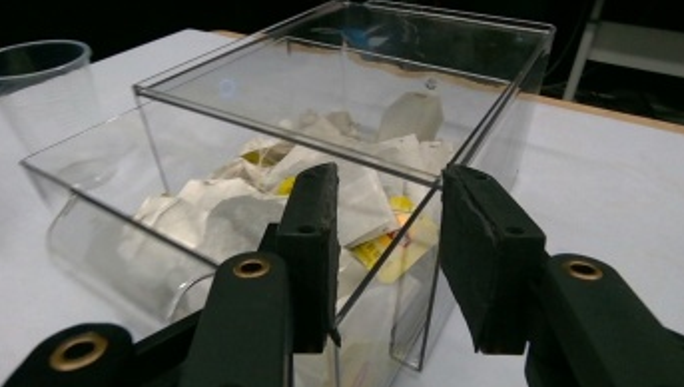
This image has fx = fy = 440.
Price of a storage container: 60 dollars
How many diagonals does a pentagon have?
A pentagon has five diagonals.

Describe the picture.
A black two-fingered gripper reaches toward a clear plastic container holding pale packets with yellow tags on a white table, with a clear cup at the left.

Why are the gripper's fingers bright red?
The gripper's fingers are black, not bright red.

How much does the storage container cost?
The storage container costs 60 dollars.

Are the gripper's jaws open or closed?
Open

I want the one farther from the camera, the spot at [565, 132] or the spot at [52, 326].
spot at [565, 132]

